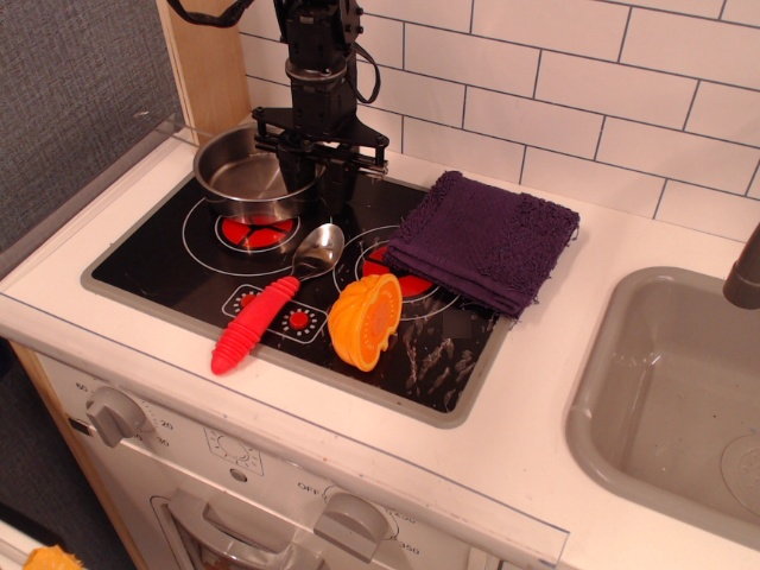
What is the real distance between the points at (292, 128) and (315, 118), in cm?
2.2
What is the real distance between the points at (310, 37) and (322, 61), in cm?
1.6
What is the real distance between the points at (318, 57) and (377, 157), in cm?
7.7
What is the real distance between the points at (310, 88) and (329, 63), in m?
0.02
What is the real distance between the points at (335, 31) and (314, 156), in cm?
9.2
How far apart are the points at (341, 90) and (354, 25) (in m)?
0.04
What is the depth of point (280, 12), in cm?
45.0
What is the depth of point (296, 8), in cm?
45.5
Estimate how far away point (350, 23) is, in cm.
45.9
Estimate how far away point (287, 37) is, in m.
0.47
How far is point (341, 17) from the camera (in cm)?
44.0
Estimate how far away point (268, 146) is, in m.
0.53
